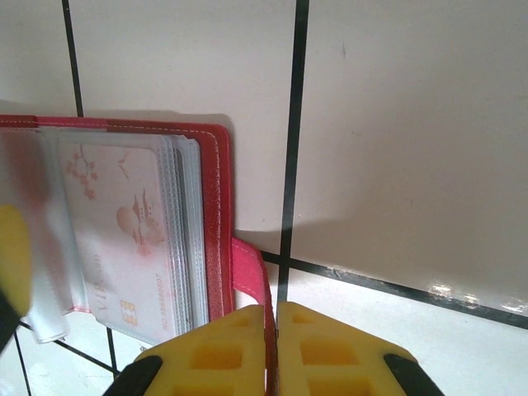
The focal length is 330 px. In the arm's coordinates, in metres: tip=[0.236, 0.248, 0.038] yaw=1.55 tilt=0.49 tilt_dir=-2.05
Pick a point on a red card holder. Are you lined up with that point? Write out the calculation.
Red card holder: at (235, 266)
Going straight down, the gripper lands at: (303, 279)
Offset right in the picture ≈ -0.026 m
Offset up in the picture ≈ 0.002 m
Picture right, in the arm's axes = (cos(yaw), sin(yaw)) = (cos(1.55), sin(1.55)) = (0.021, 1.000)
Picture up, in the arm's axes = (-sin(yaw), cos(yaw)) = (-1.000, 0.021)
Move = offset right × picture right + offset up × picture up = -0.026 × (0.021, 1.000) + 0.002 × (-1.000, 0.021) = (-0.003, -0.026) m
Goal = tip + move = (0.236, 0.248) + (-0.003, -0.026) = (0.233, 0.222) m
Distance to move = √((-0.003)² + (-0.026)²) = 0.026 m
Lined up (within 0.02 m)? 0.026 ≥ 0.02, so no
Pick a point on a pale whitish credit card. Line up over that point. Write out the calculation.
Pale whitish credit card: at (110, 181)
Going straight down, the gripper lands at: (303, 279)
Offset right in the picture ≈ -0.078 m
Offset up in the picture ≈ 0.033 m
Picture right, in the arm's axes = (cos(yaw), sin(yaw)) = (cos(1.55), sin(1.55)) = (0.021, 1.000)
Picture up, in the arm's axes = (-sin(yaw), cos(yaw)) = (-1.000, 0.021)
Move = offset right × picture right + offset up × picture up = -0.078 × (0.021, 1.000) + 0.033 × (-1.000, 0.021) = (-0.035, -0.077) m
Goal = tip + move = (0.236, 0.248) + (-0.035, -0.077) = (0.201, 0.171) m
Distance to move = √((-0.035)² + (-0.077)²) = 0.085 m
Already lined up (within 0.02 m)? 0.085 ≥ 0.02, so no
